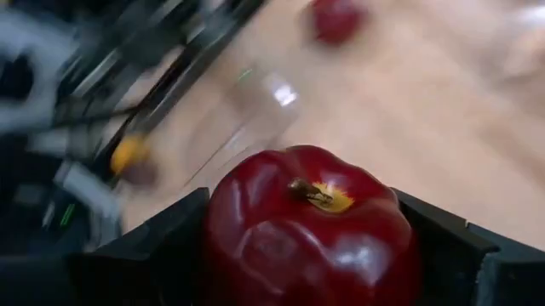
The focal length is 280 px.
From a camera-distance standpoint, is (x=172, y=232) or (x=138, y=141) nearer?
(x=172, y=232)

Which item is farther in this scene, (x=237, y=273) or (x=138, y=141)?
(x=138, y=141)

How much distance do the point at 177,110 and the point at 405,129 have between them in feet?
1.44

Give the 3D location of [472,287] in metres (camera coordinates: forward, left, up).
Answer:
(0.063, -0.045, -0.031)

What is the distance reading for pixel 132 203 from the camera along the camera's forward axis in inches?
22.86

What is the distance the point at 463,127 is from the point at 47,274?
0.34 m

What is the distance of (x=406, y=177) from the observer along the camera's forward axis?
0.991 feet

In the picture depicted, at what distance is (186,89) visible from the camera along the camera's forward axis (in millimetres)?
566

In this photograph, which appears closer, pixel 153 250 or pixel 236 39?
pixel 153 250

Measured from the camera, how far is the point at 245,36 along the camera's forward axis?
50.2 centimetres

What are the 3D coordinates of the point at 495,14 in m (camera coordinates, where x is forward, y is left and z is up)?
(0.290, -0.230, 0.147)

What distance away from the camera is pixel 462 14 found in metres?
0.31

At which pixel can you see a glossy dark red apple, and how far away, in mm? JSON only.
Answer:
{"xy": [311, 229], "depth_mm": 67}

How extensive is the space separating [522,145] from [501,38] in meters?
0.12

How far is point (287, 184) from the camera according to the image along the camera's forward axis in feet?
0.27

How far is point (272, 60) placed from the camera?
1.483ft

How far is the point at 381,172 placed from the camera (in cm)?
31.8

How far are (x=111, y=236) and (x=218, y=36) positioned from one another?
18.58 inches
